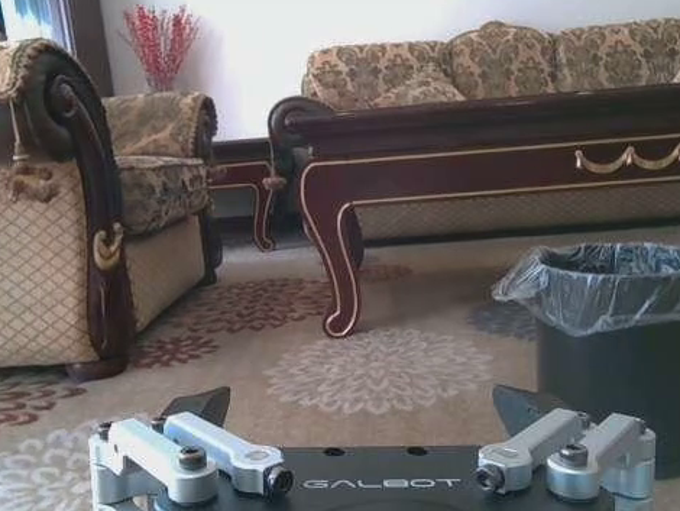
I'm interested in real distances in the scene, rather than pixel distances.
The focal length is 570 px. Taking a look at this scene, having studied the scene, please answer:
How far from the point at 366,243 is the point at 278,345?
48.57 inches

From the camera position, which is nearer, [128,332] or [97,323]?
[97,323]

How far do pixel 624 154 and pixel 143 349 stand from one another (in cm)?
118.6

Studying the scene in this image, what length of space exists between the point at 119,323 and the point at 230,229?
2143mm

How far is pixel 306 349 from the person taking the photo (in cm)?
128.0

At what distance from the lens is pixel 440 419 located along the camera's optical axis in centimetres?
90.9

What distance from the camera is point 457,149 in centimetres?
125.9

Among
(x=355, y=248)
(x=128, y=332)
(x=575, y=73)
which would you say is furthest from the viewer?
(x=575, y=73)

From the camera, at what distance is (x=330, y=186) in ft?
4.216

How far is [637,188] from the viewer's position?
7.741ft

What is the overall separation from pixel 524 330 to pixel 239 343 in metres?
0.662

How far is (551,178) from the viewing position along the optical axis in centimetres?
126.6

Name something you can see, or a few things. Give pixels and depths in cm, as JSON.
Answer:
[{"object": "black trash bin", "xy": [624, 348], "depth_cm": 68.3}]

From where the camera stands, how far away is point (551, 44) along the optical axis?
2.946 meters

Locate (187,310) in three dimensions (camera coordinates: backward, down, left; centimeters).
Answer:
(-170.3, 16.5, 45.7)

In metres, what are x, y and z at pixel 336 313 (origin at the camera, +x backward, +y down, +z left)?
(-1.341, 0.136, 0.009)

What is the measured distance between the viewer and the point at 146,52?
3.048 m

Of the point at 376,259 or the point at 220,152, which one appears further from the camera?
the point at 220,152
